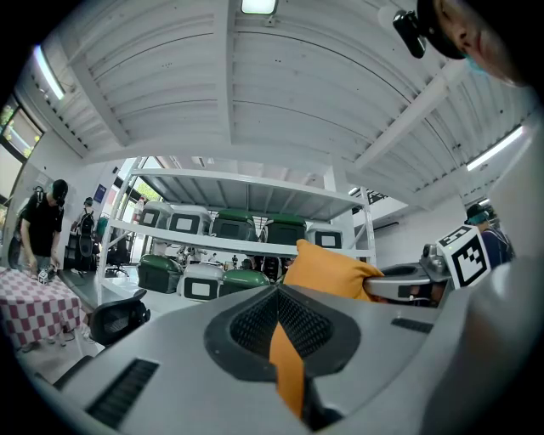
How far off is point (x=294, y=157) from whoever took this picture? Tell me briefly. Somewhere near 165.8 cm.
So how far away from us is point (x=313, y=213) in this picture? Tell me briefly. Approximately 133.1 cm.
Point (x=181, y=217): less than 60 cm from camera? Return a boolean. false
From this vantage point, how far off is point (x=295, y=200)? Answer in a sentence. I'd say 110.5 cm.
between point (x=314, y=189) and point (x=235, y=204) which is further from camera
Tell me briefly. point (x=235, y=204)
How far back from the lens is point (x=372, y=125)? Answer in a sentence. It's roughly 116.4 cm from the lens.
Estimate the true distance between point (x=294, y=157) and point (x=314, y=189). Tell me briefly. Just about 100.4 cm.
